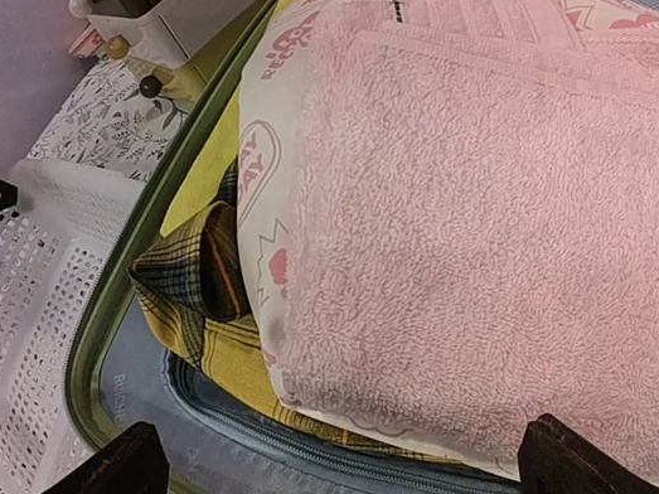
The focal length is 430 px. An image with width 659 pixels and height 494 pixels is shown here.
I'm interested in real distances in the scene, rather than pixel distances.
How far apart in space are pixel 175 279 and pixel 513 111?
13.3cm

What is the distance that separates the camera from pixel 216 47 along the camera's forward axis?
0.411 meters

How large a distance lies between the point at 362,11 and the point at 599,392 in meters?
0.160

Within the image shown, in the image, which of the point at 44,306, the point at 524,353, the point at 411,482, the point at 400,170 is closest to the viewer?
the point at 524,353

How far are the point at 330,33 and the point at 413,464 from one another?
0.184 m

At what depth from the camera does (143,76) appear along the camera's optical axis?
19.45 inches

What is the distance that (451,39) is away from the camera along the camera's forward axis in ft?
0.460

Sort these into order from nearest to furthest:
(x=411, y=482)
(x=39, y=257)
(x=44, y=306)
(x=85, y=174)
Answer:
1. (x=411, y=482)
2. (x=85, y=174)
3. (x=44, y=306)
4. (x=39, y=257)

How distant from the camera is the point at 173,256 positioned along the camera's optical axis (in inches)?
6.32

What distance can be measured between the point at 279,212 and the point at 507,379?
95mm

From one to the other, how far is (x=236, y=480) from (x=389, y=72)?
17.7cm

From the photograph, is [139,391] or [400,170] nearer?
[400,170]

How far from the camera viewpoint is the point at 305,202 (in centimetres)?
13.3

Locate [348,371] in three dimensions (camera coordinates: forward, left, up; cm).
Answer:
(11.5, -0.5, -3.4)

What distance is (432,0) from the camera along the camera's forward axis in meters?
0.157

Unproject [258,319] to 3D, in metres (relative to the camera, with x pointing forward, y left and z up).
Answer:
(0.152, 0.025, -0.026)

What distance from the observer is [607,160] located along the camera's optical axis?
4.54 inches

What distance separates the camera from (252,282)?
0.158 metres

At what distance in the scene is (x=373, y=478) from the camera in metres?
0.163

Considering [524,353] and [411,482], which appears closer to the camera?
[524,353]

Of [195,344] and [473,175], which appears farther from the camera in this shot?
[195,344]

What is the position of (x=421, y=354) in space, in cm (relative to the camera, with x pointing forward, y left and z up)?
(11.1, -2.4, -2.9)

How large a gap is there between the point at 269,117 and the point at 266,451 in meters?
0.145
